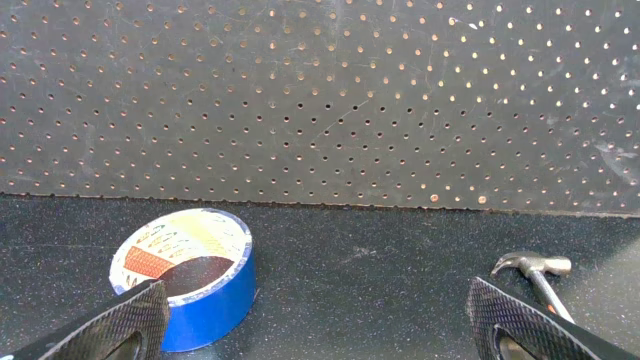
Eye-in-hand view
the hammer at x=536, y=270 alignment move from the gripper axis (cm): 17.6 to the right / 11.5 down
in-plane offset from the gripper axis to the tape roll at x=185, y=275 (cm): 11.0 to the left / 11.8 down
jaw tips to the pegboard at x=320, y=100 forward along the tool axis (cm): 22.8
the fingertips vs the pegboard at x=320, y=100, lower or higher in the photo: lower
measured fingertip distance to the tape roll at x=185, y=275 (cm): 20.3
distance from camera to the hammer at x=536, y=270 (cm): 26.6
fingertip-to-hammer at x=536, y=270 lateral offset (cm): 17.6 to the right
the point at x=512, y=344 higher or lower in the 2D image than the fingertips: lower
